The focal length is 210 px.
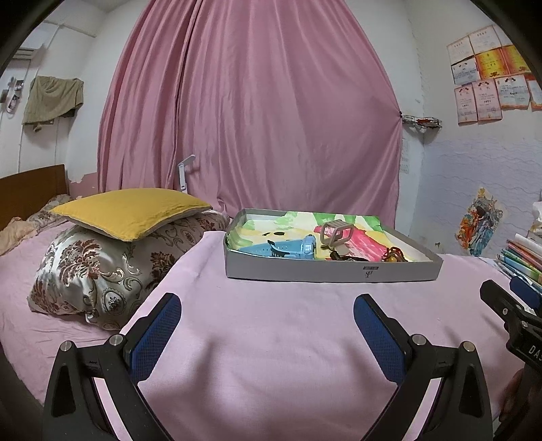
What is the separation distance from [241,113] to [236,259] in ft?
4.298

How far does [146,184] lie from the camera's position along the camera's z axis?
1396 millimetres

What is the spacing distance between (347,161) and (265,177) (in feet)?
1.827

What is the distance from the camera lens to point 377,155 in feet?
4.026

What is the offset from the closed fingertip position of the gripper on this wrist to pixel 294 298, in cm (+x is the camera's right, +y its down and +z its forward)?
(2.9, 3.3, 8.8)

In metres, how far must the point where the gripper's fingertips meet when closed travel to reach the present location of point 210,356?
0.069

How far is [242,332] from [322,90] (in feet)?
4.737

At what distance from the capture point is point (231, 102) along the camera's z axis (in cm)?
117.6

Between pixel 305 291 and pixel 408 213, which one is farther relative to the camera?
pixel 408 213

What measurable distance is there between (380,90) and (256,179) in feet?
3.726

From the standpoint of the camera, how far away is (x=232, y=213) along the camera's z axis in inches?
56.56

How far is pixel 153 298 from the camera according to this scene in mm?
186

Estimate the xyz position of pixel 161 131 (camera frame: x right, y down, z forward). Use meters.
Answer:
(-0.785, -0.779, 1.262)

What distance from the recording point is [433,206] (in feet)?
3.672

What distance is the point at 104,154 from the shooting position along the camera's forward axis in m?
1.303

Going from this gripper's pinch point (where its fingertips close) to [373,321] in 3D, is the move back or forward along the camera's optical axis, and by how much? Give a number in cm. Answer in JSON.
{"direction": "back", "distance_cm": 4.4}

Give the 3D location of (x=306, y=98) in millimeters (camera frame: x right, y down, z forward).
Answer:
(251, -888, 1120)

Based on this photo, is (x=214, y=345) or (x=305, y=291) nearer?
(x=214, y=345)

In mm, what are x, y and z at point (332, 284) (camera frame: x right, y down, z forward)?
(82, 61, 250)

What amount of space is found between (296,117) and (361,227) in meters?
1.016

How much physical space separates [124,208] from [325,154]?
117.4 cm

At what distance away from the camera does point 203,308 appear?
18.7cm

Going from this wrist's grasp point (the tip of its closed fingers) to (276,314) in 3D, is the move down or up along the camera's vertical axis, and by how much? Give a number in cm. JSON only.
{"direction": "down", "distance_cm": 4.0}

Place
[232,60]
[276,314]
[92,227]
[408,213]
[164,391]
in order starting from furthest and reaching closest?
1. [408,213]
2. [232,60]
3. [92,227]
4. [276,314]
5. [164,391]

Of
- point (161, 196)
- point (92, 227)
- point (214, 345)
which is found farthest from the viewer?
point (161, 196)

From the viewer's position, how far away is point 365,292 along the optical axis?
234 millimetres
